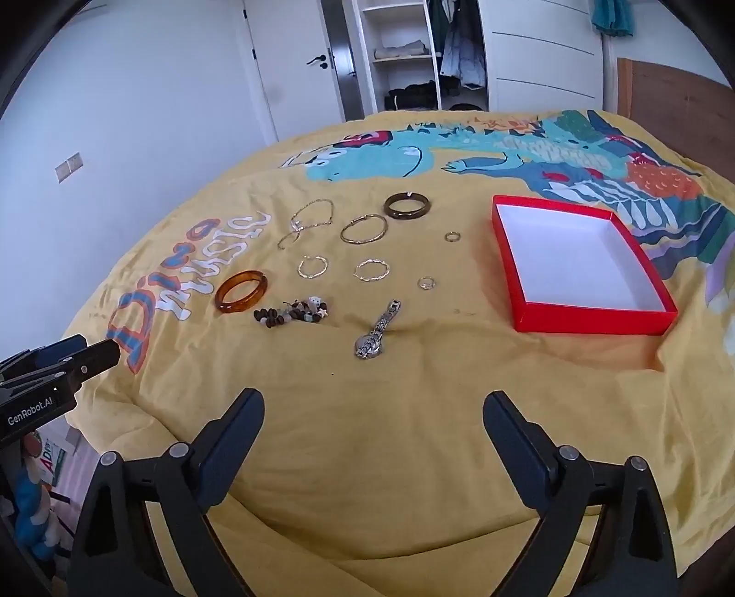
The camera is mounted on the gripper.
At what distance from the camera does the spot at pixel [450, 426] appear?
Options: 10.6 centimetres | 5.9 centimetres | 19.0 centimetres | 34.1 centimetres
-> 19.0 centimetres
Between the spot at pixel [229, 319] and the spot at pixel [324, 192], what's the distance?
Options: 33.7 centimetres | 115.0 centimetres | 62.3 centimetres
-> 33.7 centimetres
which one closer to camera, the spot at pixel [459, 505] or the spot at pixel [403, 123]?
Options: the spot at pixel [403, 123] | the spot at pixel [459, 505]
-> the spot at pixel [459, 505]
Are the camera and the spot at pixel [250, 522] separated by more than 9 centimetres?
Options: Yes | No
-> Yes
